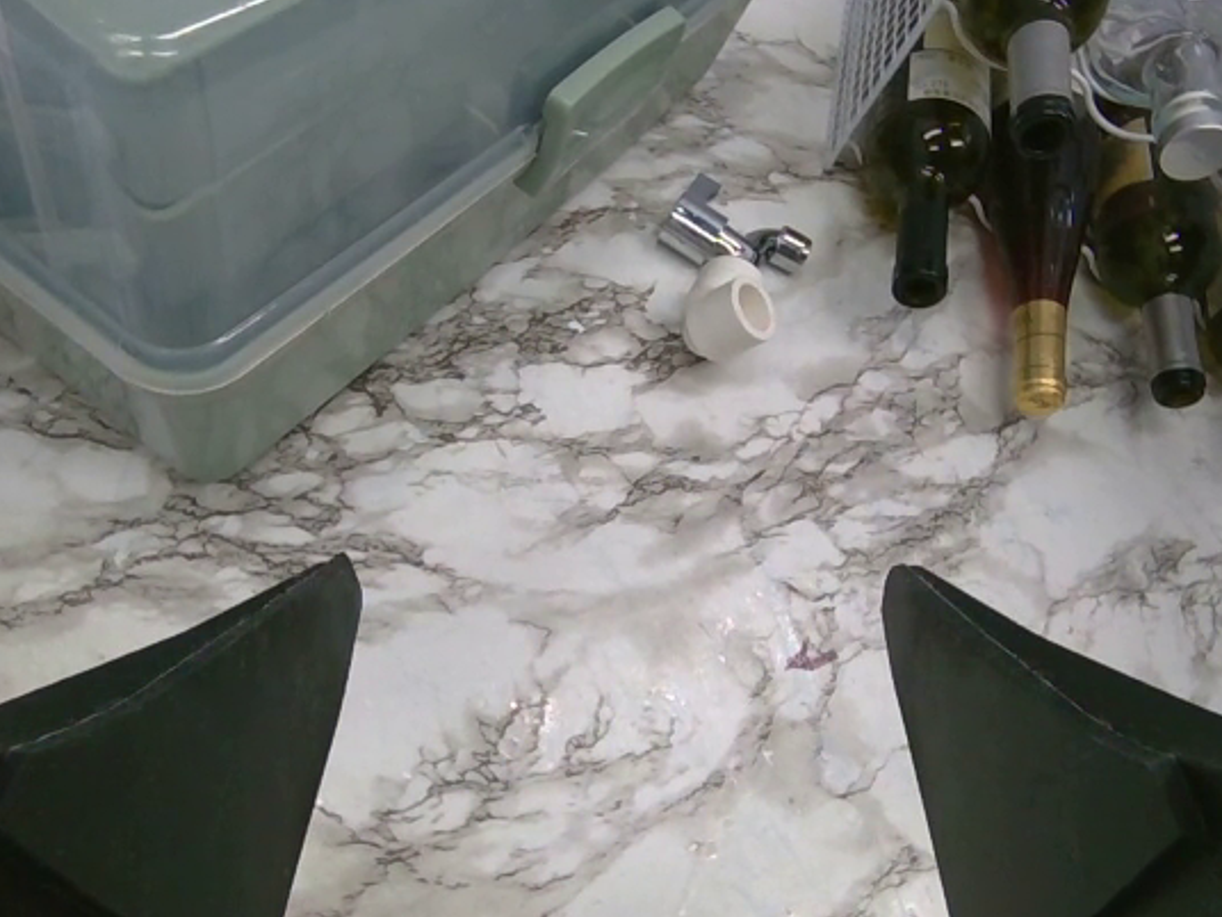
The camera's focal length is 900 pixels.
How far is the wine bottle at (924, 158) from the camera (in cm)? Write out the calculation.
Physical size ≈ 6.8 cm
Opposite edges: (869, 141), (980, 176)
Size in pixels = √((980 - 869)² + (176 - 141)²) = 116 px
Distance from the camera = focal length · physical size / size in pixels = 900 · 6.8 / 116 = 52.8 cm
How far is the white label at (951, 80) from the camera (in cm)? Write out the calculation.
Physical size ≈ 4.8 cm
Opposite edges: (910, 66), (987, 93)
Size in pixels = √((987 - 910)² + (93 - 66)²) = 82 px
Distance from the camera = focal length · physical size / size in pixels = 900 · 4.8 / 82 = 52.7 cm
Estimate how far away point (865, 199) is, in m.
0.573
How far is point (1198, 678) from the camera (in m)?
0.494
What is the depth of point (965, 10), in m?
0.470
